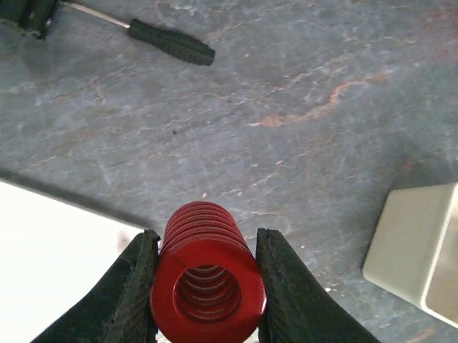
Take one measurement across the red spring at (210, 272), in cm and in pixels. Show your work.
Physical size ≈ 2.6 cm
Edge pixels: (156, 272), (259, 272)
Apparent size = 259 − 156 = 103 px
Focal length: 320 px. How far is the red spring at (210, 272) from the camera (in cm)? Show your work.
Distance from the camera = focal length × physical size / apparent size = 320 × 2.6 / 103 = 8.1 cm
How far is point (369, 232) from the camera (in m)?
0.317
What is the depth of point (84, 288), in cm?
22.7
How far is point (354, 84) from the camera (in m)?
0.331
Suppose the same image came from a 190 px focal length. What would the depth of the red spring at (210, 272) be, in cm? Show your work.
Distance from the camera = focal length × physical size / apparent size = 190 × 2.6 / 103 = 4.8 cm
